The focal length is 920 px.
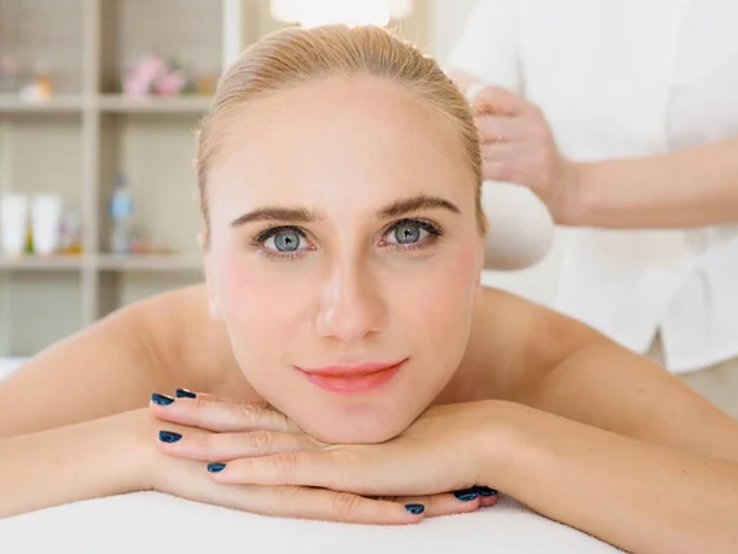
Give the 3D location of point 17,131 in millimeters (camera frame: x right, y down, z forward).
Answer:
(-1565, -650, 4092)

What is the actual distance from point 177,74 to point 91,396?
3.03 m

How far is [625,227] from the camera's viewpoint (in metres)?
1.46

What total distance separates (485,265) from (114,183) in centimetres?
300

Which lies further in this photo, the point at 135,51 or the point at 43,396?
the point at 135,51

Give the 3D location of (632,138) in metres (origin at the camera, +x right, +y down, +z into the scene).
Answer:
(0.45, -0.24, 1.59)

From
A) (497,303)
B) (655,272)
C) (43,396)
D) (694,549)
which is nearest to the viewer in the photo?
(694,549)

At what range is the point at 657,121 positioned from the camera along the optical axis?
5.14 ft

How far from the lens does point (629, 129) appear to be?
1.59 metres

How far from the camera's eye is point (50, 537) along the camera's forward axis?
0.70 m

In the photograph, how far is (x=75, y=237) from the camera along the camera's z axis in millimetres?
3956

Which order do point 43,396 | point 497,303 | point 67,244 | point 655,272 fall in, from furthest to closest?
point 67,244, point 655,272, point 497,303, point 43,396

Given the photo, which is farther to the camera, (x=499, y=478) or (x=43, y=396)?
(x=43, y=396)

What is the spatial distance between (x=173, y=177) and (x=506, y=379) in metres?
3.09

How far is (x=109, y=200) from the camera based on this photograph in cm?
394

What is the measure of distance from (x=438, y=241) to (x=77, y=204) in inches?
137

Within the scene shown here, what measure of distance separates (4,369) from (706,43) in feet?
4.63

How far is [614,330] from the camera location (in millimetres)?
1573

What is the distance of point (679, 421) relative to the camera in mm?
1024

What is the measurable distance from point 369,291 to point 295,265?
0.08m

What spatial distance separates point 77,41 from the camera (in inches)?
162

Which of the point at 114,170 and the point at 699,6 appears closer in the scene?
the point at 699,6

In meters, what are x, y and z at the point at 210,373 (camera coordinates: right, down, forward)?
(-0.22, 0.13, 1.27)
